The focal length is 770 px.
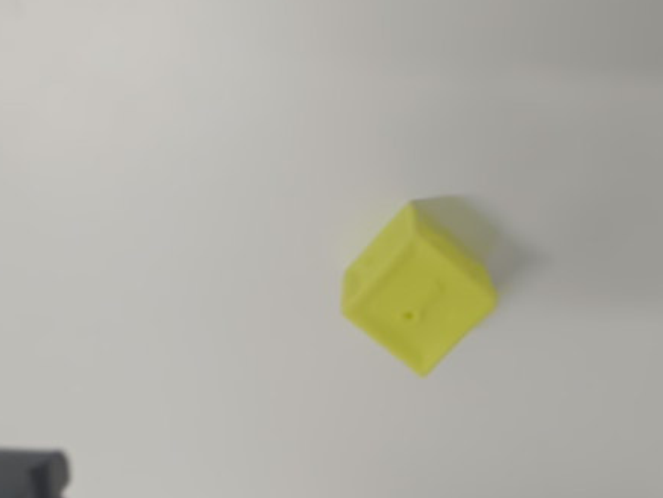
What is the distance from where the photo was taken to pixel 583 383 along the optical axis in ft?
1.392

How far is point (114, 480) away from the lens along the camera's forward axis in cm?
45.4

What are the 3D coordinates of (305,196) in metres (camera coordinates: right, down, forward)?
(-0.013, -0.027, 0.397)

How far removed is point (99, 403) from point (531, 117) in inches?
11.06

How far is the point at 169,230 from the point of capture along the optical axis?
0.405m

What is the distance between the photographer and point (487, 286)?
0.364 m

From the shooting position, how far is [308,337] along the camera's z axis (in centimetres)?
42.1

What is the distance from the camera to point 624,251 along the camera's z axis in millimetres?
399

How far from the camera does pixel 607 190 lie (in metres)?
0.390

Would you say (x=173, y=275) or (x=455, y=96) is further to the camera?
(x=173, y=275)

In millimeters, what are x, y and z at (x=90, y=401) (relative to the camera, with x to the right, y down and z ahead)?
(-134, 85, 438)

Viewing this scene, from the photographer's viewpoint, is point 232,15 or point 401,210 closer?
point 232,15

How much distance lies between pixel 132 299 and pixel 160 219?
48 mm

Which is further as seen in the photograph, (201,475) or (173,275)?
(201,475)

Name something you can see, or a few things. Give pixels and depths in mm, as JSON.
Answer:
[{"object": "plain white table", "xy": [111, 179], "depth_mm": 399}, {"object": "yellow cube", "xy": [416, 286], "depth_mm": 353}]

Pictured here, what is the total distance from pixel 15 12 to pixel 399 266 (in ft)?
0.707

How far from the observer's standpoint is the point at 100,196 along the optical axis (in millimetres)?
402

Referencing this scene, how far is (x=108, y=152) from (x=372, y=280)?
0.491ft
